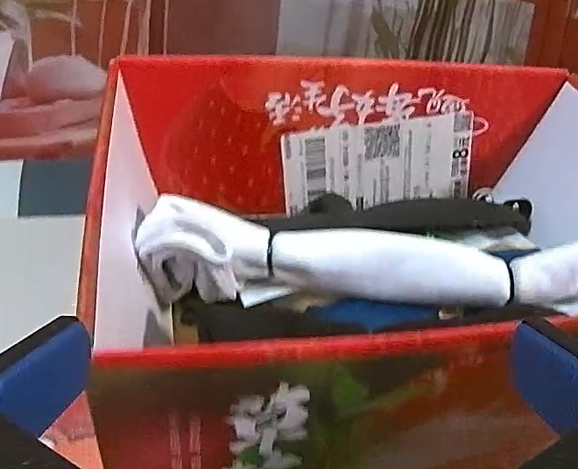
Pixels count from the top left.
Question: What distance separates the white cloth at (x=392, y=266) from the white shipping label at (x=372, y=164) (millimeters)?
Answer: The distance is about 135 mm.

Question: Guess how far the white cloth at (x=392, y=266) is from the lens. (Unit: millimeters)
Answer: Roughly 309 mm.

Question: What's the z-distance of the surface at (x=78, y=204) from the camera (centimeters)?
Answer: Approximately 46.6 cm.

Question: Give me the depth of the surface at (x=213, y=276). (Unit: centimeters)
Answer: Close to 30.8 cm.

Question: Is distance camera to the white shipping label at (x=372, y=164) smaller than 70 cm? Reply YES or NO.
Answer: YES

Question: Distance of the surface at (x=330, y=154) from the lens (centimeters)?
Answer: It's about 41.9 cm away.

